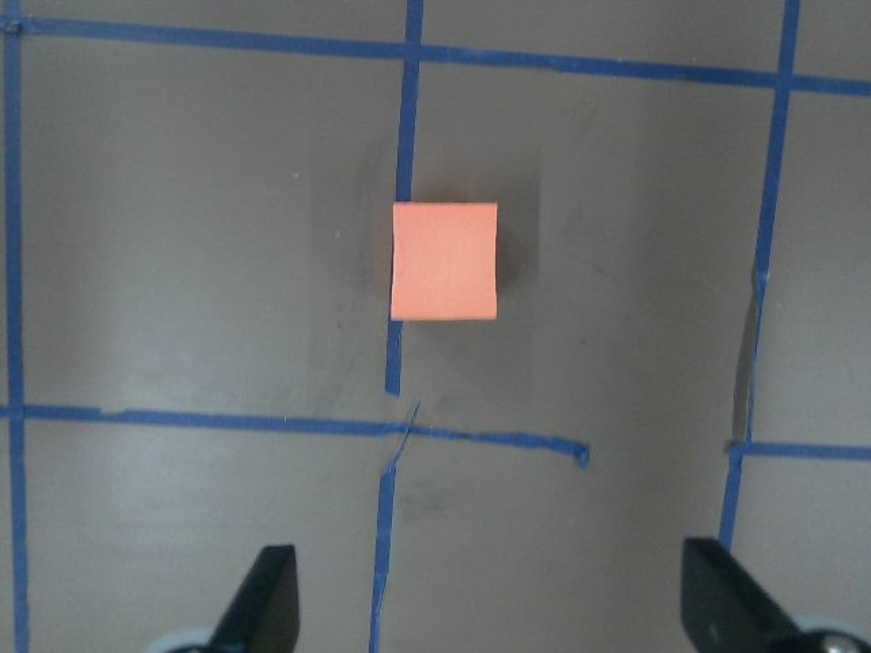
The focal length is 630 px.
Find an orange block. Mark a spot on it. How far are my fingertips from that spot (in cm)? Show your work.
Where the fingertips would meet: at (485, 556), depth ~ 16.0 cm
Orange block: at (442, 241), depth ~ 35.0 cm
Ahead = object depth - fingertip depth = 35.0 - 16.0 = 19.0 cm
Right of the fingertips ~ -0.9 cm
Down from the fingertips ~ -10.6 cm
Distance = sqrt(ahead**2 + right**2 + down**2) = sqrt(19.0**2 + (-0.9)**2 + (-10.6)**2) = 21.8 cm
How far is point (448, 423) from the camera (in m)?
0.423
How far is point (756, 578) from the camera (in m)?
0.446
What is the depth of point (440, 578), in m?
0.437
